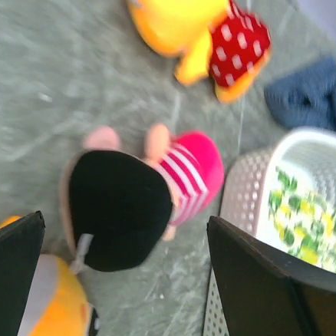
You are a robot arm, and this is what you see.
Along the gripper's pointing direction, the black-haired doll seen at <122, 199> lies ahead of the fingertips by 52 mm.
